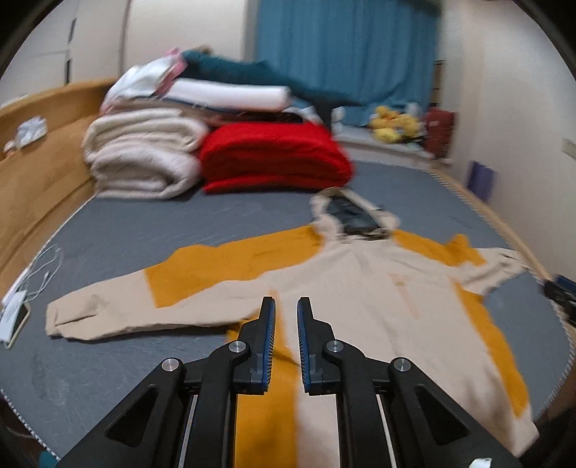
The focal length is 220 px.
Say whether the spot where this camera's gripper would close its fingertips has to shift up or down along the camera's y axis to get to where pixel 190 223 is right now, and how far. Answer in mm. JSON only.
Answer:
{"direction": "up", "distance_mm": 90}

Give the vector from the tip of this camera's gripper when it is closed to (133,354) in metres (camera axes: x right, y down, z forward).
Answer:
(-0.261, 0.154, 0.144)

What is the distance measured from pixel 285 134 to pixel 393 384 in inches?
29.76

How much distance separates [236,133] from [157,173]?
0.32 metres

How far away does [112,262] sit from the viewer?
42.0 cm

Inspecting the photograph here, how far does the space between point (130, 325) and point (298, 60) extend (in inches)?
79.47

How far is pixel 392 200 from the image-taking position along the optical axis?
88.6cm

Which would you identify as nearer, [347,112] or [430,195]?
[430,195]

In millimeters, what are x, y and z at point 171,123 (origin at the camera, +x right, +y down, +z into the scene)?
(-432, -446, 654)

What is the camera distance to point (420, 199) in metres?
0.94

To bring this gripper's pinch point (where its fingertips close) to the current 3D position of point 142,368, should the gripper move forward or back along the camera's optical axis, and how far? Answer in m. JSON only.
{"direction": "forward", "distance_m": 0.130}

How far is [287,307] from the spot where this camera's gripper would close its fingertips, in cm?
25.5

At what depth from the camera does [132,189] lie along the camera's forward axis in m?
0.67

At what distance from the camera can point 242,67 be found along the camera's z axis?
2.329ft

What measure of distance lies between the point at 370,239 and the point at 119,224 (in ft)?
2.45

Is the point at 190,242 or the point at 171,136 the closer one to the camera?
the point at 190,242

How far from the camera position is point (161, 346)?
0.30 m

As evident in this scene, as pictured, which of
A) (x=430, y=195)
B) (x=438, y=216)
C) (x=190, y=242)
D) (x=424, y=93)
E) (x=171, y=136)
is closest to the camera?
(x=190, y=242)

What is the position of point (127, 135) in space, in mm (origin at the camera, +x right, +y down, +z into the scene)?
(-635, -430, 630)

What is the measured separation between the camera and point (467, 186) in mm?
1072

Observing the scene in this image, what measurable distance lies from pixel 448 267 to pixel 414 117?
1.53 metres

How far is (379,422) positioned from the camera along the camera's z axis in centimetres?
4.4

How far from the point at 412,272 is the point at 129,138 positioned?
104.9cm

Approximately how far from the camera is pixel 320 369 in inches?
2.88

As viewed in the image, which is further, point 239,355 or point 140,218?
point 140,218

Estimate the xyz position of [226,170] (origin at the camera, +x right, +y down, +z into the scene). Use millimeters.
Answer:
(-208, -251, 713)

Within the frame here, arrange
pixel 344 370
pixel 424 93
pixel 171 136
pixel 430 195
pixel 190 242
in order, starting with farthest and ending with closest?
1. pixel 424 93
2. pixel 430 195
3. pixel 171 136
4. pixel 190 242
5. pixel 344 370
